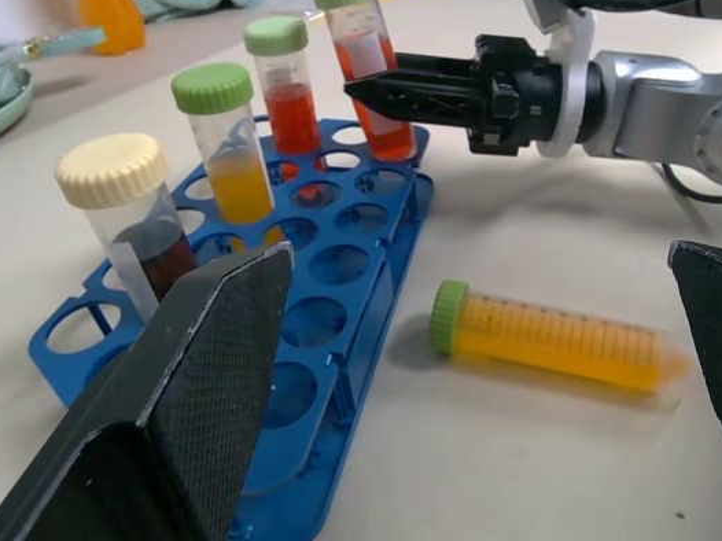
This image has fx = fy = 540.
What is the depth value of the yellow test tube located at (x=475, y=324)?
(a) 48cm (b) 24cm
(b) 24cm
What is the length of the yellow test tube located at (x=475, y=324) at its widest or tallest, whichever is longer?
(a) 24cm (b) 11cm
(b) 11cm
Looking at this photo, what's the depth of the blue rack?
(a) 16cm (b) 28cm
(b) 28cm
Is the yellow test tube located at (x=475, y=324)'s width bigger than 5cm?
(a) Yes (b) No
(b) No
